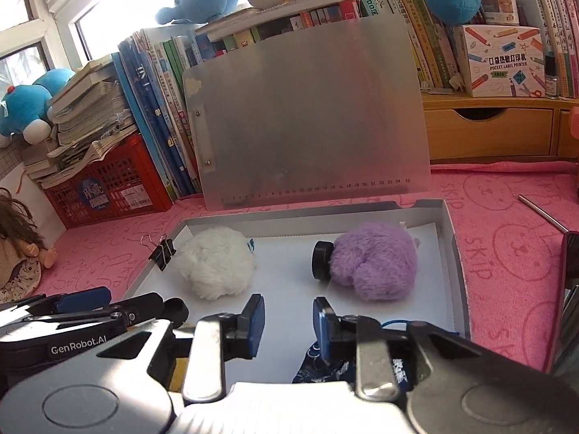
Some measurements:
What's the actual width across the white fluffy ball at pixel <217, 259>? Use a full sentence. The white fluffy ball at pixel <217, 259> is roughly 6.7 centimeters across.
For the purple fluffy ball at pixel <373, 258> and the white fluffy ball at pixel <217, 259>, whose distance to the camera is larger? Use a full sentence. Depth comparison of the purple fluffy ball at pixel <373, 258> and the white fluffy ball at pixel <217, 259>: the farther is the white fluffy ball.
For my lab report, what is the width of the purple fluffy ball at pixel <373, 258>? Use a full sentence. For the purple fluffy ball at pixel <373, 258>, the width is 7.0 centimeters.
